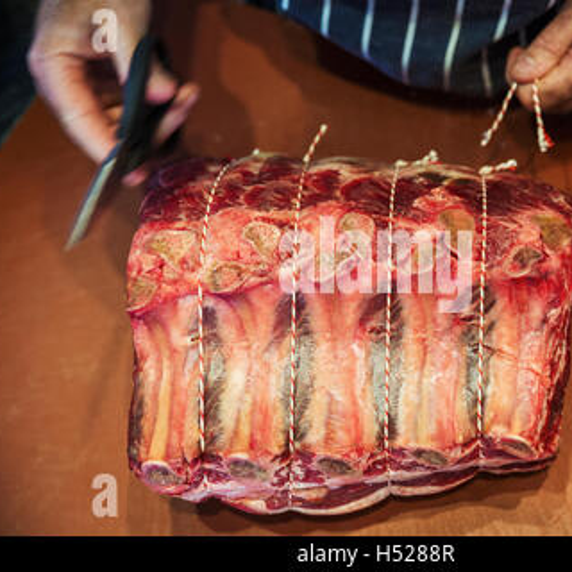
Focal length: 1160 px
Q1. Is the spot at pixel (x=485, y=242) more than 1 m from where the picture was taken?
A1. No.

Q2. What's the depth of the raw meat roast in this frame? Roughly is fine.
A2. Roughly 0.71 m from the viewpoint.

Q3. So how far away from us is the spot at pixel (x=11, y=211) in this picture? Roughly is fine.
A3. 0.88 m from the camera.

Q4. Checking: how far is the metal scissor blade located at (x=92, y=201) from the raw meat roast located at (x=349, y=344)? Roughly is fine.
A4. It comes to 0.18 m.

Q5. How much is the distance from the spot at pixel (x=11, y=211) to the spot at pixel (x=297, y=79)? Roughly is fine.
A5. My estimate is 0.25 m.

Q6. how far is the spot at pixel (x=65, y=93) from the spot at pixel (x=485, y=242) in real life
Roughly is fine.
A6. Looks like 0.31 m.

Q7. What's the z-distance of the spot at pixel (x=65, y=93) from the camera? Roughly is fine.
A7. Approximately 0.79 m.

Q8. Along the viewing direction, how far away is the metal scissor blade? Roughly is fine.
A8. Depth: 0.70 m.

